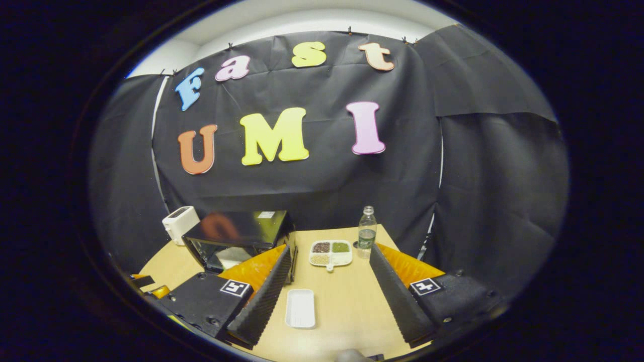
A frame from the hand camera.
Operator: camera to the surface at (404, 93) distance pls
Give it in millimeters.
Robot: about 671 millimeters
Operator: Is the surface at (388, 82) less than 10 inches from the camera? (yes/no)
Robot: no
